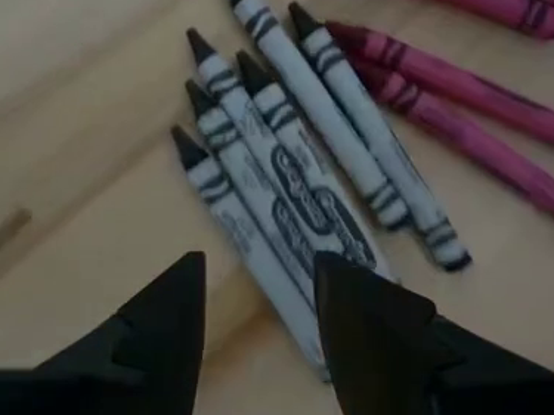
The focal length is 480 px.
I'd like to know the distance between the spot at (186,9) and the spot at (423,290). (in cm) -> Roughly 11.2 cm.
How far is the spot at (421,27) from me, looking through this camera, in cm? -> Somewhere near 15.4 cm.
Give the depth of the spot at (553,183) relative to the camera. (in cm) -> Close to 15.5 cm.
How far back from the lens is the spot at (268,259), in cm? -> Roughly 14.0 cm from the viewpoint.
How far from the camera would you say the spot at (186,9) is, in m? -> About 0.140 m.
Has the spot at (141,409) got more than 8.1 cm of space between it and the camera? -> No.
